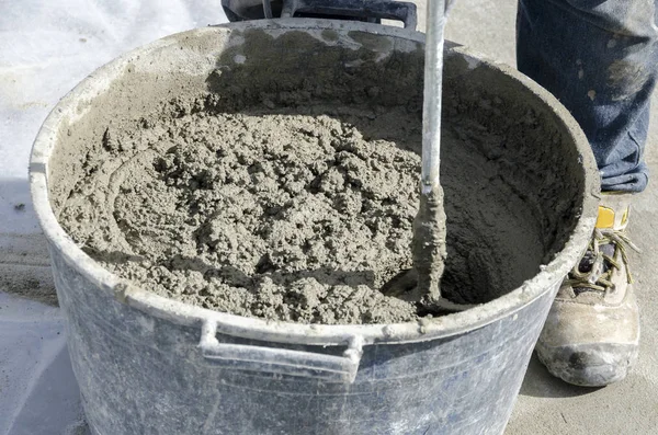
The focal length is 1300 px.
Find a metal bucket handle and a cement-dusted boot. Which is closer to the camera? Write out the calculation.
Metal bucket handle: pixel (280, 357), depth ≈ 105.3 cm
Cement-dusted boot: pixel (596, 308), depth ≈ 157.4 cm
Comparison: 105.3 < 157.4
Closer: metal bucket handle
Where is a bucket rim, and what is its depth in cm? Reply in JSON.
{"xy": [306, 330], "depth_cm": 105.7}
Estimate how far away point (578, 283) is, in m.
1.58
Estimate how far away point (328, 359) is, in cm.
105.0
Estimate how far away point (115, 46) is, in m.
1.97
